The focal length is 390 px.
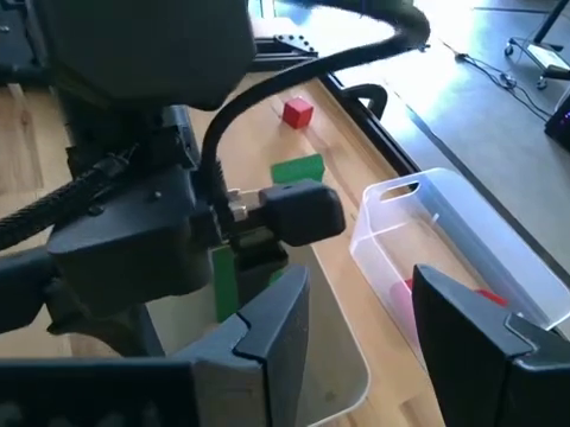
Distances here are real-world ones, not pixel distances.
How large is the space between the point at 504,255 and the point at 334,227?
31.3cm

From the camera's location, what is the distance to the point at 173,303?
0.358 metres

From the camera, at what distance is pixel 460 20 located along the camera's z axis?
351.8cm

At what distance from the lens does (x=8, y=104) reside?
1.590ft

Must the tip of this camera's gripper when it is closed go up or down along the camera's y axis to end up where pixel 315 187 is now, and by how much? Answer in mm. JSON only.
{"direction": "up", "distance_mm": 30}

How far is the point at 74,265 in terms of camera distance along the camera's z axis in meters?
0.131

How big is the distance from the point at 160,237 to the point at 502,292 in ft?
1.329

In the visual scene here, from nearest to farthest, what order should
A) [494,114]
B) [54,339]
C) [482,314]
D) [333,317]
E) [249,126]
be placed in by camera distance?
[482,314] → [333,317] → [54,339] → [249,126] → [494,114]

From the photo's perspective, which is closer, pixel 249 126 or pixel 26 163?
pixel 26 163

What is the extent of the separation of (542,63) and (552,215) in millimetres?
1717

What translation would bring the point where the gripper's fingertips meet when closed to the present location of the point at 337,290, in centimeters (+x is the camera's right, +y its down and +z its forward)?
(3.1, 5.9, 28.4)

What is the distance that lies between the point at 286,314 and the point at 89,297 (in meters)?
0.092

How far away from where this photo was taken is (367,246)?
38.3 centimetres

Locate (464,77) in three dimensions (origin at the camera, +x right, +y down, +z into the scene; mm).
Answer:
(1374, -1041, 2804)

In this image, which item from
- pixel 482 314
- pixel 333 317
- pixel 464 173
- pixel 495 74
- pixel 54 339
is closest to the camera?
pixel 482 314

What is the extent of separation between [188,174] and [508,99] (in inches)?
125.24

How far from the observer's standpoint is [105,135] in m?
0.164

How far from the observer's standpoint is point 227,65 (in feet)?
0.419

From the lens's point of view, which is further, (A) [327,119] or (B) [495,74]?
(B) [495,74]

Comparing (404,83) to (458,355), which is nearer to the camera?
(458,355)

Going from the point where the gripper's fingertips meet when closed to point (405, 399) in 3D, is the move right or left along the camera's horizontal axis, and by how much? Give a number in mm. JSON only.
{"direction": "right", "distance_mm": 83}

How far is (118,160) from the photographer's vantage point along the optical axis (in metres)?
0.163

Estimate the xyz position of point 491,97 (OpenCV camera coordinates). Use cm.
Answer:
(151.0, -85.2, 266.9)

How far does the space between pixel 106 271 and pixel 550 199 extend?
8.052 ft

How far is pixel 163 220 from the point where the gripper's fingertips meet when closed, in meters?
0.073

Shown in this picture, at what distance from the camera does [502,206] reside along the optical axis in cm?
189.7

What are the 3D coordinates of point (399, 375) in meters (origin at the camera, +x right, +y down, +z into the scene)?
(0.105, 0.148, 0.342)
